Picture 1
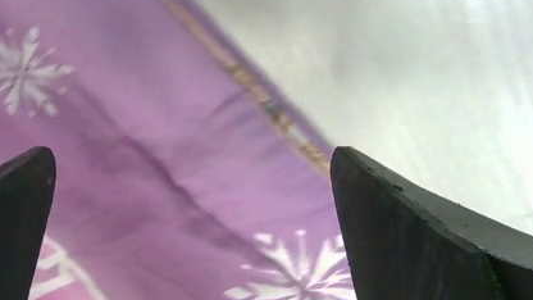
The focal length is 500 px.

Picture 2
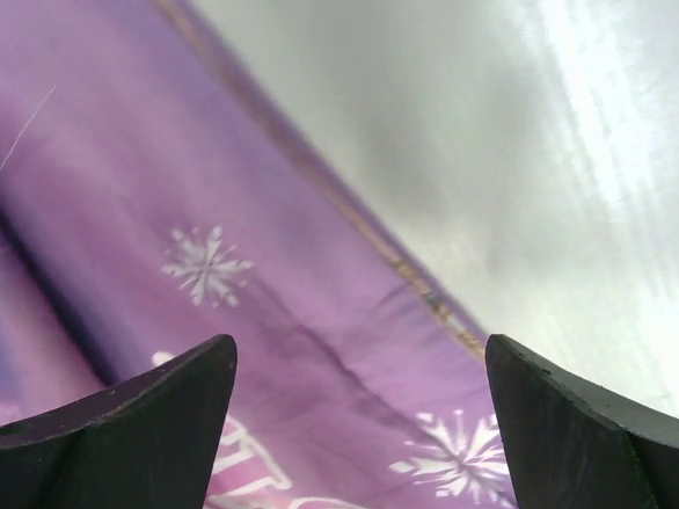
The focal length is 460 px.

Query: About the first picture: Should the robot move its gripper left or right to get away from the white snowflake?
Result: Right
